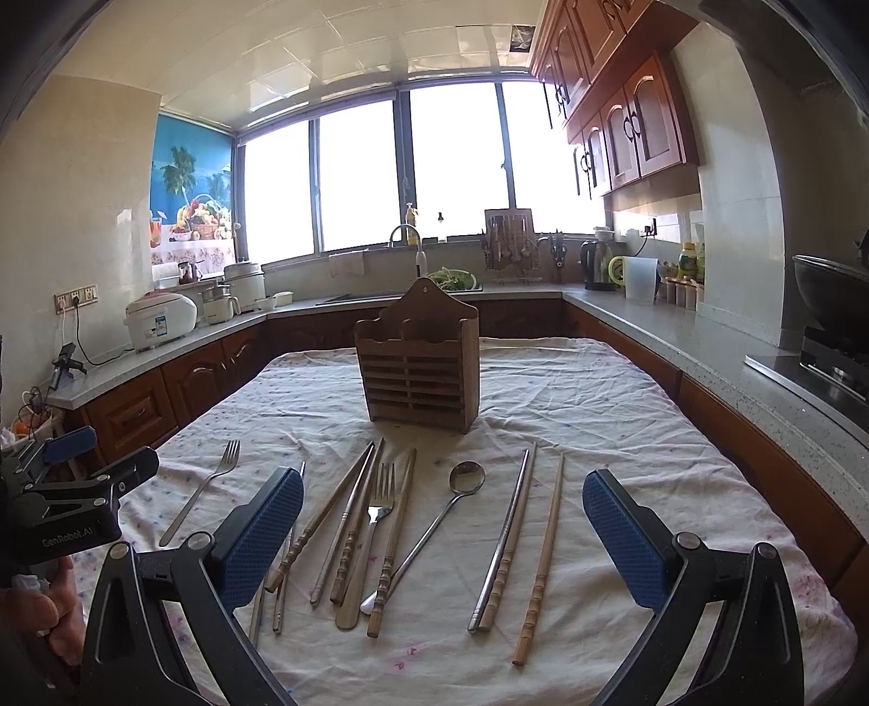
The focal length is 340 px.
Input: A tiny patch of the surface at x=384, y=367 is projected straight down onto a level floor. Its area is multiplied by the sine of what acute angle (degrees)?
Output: 1
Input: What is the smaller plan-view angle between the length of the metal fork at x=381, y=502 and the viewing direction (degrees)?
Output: 4
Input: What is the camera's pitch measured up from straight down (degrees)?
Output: 74
